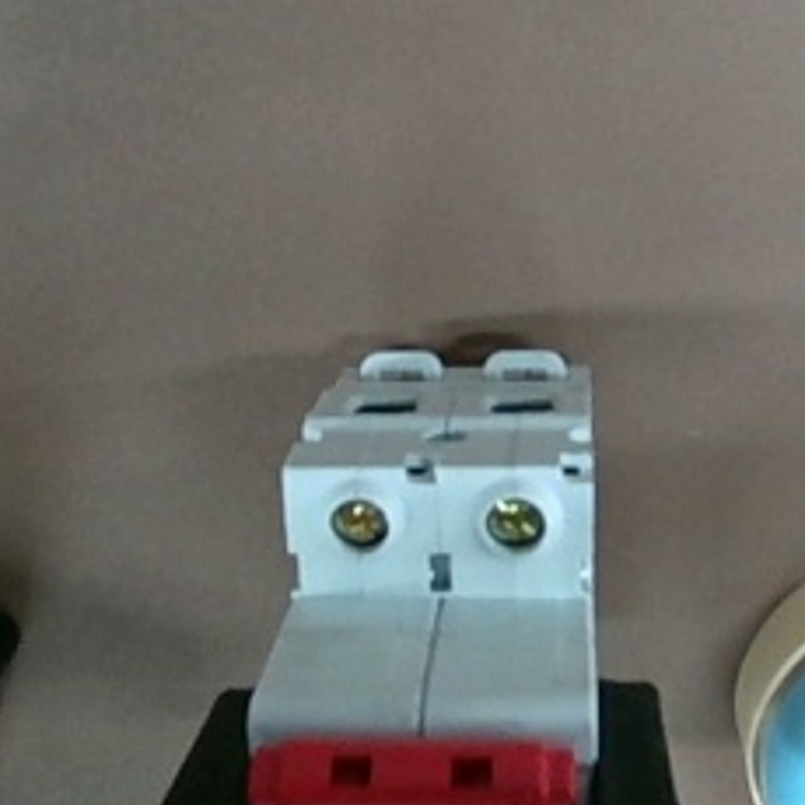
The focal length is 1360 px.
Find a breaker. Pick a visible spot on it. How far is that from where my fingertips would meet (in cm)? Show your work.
Where the fingertips would meet: pixel (433, 757), depth ≈ 16.4 cm
Breaker: pixel (425, 712), depth ≈ 13.8 cm
Forward = object depth - fingertip depth = 13.8 - 16.4 = -2.6 cm
Right of the fingertips ≈ 0.1 cm
Down from the fingertips ≈ -1.4 cm
Total distance = √(forward² + right² + down²) = √((-2.6)² + 0.1² + (-1.4)²) = 3.0 cm
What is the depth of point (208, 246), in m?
0.197
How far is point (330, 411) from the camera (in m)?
0.173
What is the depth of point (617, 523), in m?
0.212
